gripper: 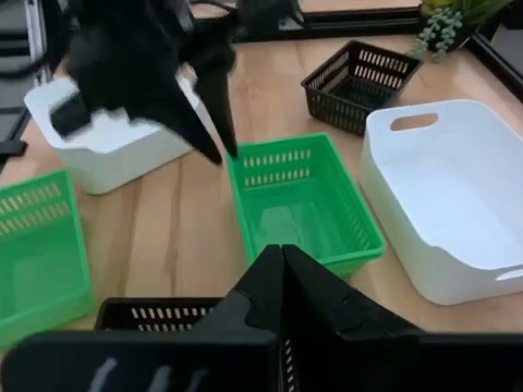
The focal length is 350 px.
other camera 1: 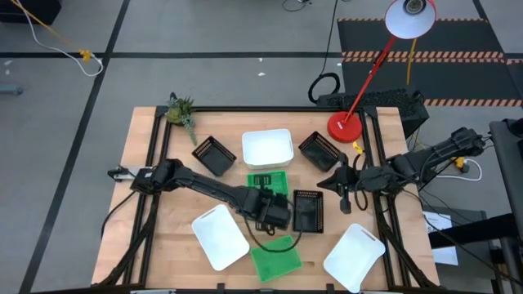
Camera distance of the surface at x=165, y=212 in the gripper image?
The surface at x=165, y=212 in the gripper image sits 0.379 m from the camera.
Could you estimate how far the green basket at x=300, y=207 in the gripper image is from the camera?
The green basket at x=300, y=207 in the gripper image sits 0.380 m from the camera.
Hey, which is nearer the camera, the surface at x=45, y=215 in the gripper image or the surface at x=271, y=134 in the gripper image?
Between the surface at x=271, y=134 in the gripper image and the surface at x=45, y=215 in the gripper image, the nearer to the camera turns out to be the surface at x=45, y=215 in the gripper image.
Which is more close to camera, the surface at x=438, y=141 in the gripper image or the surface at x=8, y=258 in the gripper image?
Looking at the surface at x=438, y=141 in the gripper image and the surface at x=8, y=258 in the gripper image, the camera sits closer to the surface at x=8, y=258 in the gripper image.
